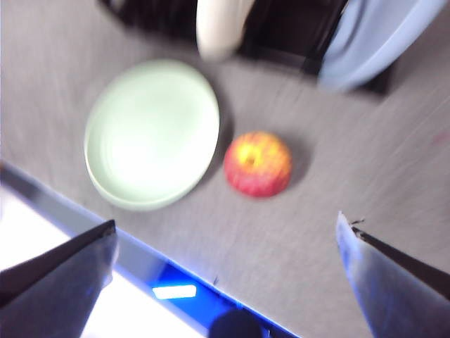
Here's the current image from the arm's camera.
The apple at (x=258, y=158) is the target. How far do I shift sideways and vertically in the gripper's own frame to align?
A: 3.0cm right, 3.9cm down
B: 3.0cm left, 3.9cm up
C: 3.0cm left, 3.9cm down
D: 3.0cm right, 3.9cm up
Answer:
A
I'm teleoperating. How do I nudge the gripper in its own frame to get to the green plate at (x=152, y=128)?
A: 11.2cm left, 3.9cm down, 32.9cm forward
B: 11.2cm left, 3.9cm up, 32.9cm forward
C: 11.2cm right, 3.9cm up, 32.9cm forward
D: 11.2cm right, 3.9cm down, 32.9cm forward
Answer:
A
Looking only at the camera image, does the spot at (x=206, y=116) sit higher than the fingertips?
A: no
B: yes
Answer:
B
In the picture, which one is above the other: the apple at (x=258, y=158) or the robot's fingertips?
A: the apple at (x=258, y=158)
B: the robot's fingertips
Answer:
A
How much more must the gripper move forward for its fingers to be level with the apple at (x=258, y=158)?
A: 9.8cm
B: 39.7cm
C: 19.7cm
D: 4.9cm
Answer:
C
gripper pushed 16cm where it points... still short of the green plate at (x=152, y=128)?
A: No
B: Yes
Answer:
B
